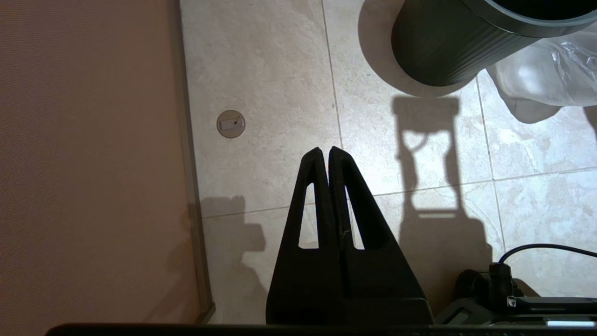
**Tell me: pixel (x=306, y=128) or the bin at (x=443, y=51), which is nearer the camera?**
bin at (x=443, y=51)

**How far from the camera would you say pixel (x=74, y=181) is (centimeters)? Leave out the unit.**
29.3

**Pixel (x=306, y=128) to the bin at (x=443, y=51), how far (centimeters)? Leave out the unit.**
28.2

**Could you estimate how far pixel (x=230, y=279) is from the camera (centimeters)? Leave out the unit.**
61.3

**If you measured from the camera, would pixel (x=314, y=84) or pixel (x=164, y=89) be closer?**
pixel (x=164, y=89)

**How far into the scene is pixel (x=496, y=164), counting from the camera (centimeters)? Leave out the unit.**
63.0

